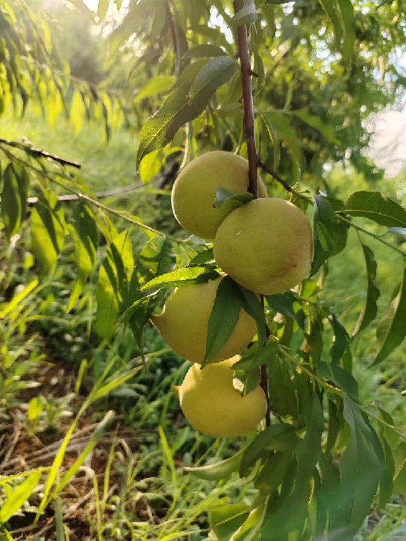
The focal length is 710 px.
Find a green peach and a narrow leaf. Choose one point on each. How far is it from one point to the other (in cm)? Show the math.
Green peach: at (195, 322), depth: about 47.7 cm
Narrow leaf: at (371, 293), depth: about 54.9 cm
Gap in the image plane: about 13.5 cm
Depth gap = 54.9 - 47.7 = 7.2 cm
Total distance = sqrt(gap in the image plane^2 + depth gap^2) = sqrt(13.5^2 + 7.2^2) = 15.3 cm
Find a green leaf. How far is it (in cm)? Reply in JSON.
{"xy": [113, 284], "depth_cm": 60.4}
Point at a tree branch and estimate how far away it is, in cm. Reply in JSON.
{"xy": [274, 175], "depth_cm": 48.8}
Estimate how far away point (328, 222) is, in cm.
46.4
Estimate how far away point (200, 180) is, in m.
0.490
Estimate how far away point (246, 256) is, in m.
0.445
